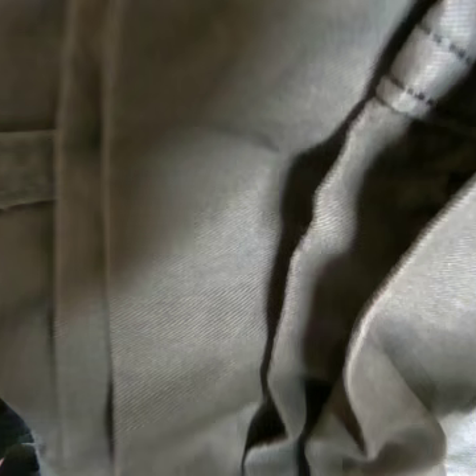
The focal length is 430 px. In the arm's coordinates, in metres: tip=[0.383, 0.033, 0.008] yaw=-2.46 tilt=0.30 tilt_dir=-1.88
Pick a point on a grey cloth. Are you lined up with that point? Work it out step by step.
Grey cloth: at (236, 291)
Where the gripper would land: (276, 391)
Offset right in the picture ≈ -0.009 m
Offset up in the picture ≈ 0.025 m
Picture right, in the arm's axes = (cos(yaw), sin(yaw)) = (cos(-2.46), sin(-2.46)) = (-0.777, -0.630)
Picture up, in the arm's axes = (-sin(yaw), cos(yaw)) = (0.630, -0.777)
Move = offset right × picture right + offset up × picture up = -0.009 × (-0.777, -0.630) + 0.025 × (0.630, -0.777) = (0.023, -0.014) m
Target = tip + move = (0.383, 0.033) + (0.023, -0.014) = (0.406, 0.019) m
Length of the move = √(0.023² + (-0.014)²) = 0.027 m
Lined up (within 0.02 m)? 0.027 ≥ 0.02, so no
